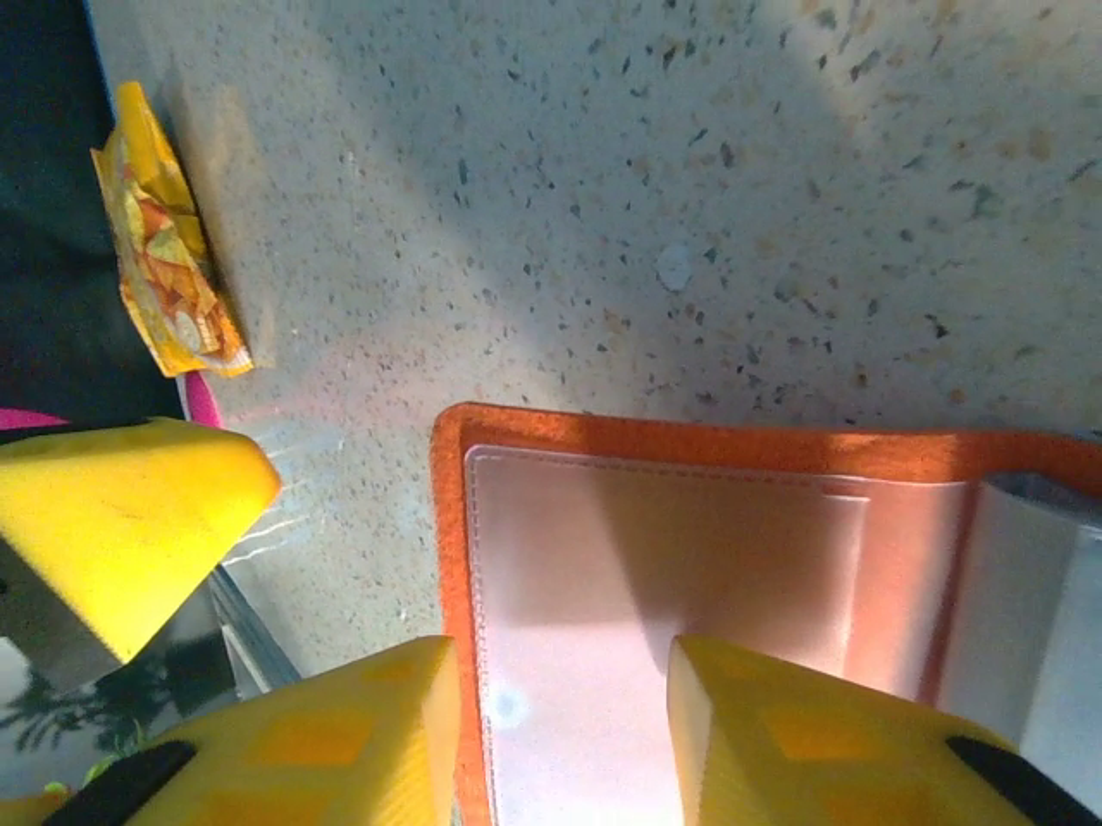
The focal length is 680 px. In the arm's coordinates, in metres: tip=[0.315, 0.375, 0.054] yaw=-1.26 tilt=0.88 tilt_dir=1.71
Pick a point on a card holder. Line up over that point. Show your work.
Card holder: at (689, 551)
Where the gripper would land: (624, 635)
Offset right in the image: about 0.007 m
Offset up in the image: about 0.015 m
Image right, in the arm's axes = (cos(yaw), sin(yaw)) = (cos(-1.26), sin(-1.26)) = (0.306, -0.952)
Image up, in the arm's axes = (-sin(yaw), cos(yaw)) = (0.952, 0.306)
Move = offset right * image right + offset up * image up = 0.007 * (0.306, -0.952) + 0.015 * (0.952, 0.306) = (0.016, -0.002) m
Goal = tip + move = (0.315, 0.375) + (0.016, -0.002) = (0.331, 0.373) m
Length of the move = sqrt(0.016^2 + (-0.002)^2) = 0.016 m
Already lined up (within 0.02 m)? 0.016 < 0.02, so yes
